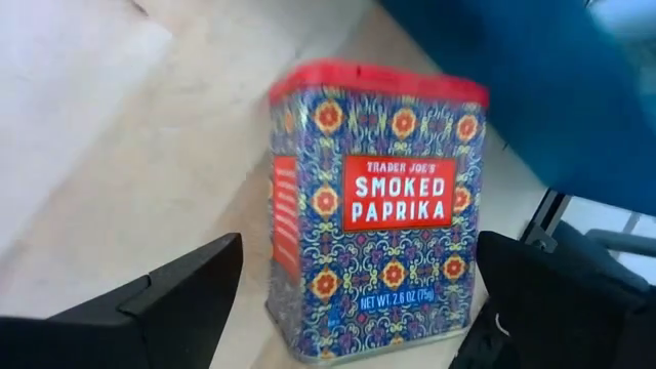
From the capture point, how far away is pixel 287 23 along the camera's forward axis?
123 mm

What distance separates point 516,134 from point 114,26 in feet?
0.545

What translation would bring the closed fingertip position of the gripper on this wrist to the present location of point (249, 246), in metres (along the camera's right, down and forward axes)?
(-0.041, 0.003, 0.017)

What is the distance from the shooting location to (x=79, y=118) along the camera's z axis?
0.335 feet

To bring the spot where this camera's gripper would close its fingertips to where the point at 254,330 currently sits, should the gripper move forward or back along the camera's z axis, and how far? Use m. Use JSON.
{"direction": "forward", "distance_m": 0.022}

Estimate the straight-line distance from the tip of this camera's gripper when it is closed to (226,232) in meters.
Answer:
0.051

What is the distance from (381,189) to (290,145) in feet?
0.094

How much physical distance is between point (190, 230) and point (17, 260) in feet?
0.161

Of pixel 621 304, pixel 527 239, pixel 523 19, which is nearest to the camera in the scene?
pixel 621 304

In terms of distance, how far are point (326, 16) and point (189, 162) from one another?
0.249ft

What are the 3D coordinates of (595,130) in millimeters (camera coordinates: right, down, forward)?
(94, -20, 117)

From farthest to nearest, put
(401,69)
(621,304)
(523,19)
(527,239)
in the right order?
(527,239) → (401,69) → (523,19) → (621,304)

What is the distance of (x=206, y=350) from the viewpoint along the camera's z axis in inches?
3.28

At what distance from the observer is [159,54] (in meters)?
0.108

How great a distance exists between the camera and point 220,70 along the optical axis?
0.116 m

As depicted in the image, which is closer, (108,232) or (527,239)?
(108,232)

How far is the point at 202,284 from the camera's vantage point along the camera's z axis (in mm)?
80

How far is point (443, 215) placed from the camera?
103 millimetres

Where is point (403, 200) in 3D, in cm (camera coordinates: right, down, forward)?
(2.1, 0.4, 9.8)

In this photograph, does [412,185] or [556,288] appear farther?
[412,185]

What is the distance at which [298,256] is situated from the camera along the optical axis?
0.089 m

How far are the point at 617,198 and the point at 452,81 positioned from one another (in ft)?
0.369

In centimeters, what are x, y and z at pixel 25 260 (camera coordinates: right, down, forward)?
(-9.4, 2.3, 10.1)

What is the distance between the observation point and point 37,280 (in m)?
0.103

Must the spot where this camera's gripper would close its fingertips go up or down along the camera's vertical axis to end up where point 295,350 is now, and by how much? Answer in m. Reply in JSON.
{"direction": "down", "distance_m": 0.026}

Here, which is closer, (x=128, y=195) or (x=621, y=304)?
(x=621, y=304)
